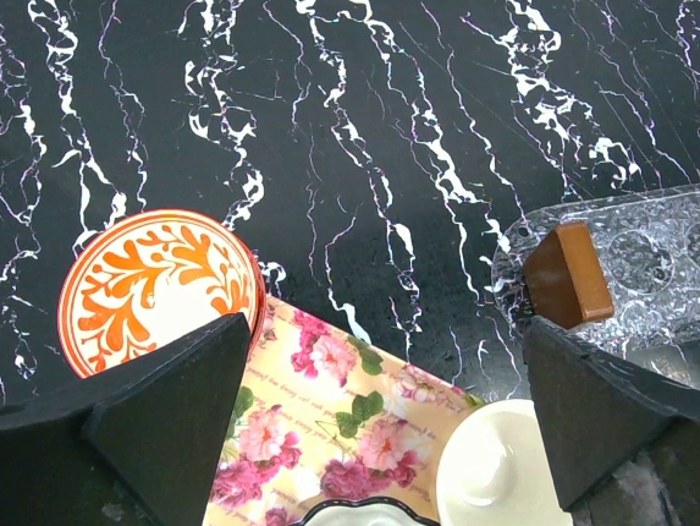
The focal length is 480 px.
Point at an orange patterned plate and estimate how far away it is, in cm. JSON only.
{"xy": [165, 270], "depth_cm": 31.8}
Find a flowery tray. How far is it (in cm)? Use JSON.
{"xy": [336, 420], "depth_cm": 32.2}
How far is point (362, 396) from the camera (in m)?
0.33
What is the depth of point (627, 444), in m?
0.09
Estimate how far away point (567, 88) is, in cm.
40.4
